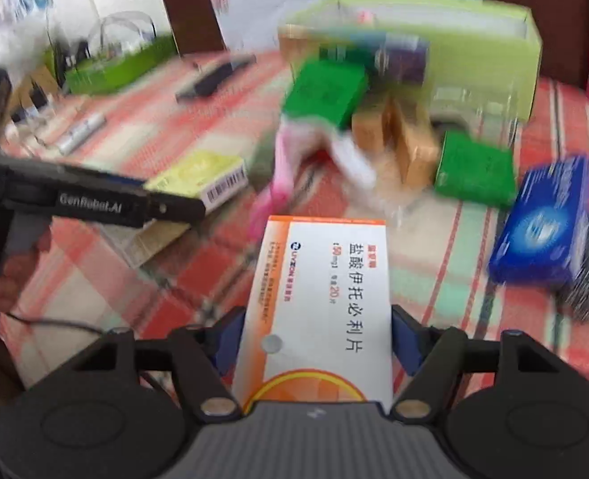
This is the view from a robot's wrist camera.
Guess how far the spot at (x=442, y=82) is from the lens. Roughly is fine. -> 28 centimetres.
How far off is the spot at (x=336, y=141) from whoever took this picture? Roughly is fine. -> 21 centimetres.
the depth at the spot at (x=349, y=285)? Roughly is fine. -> 13 centimetres.
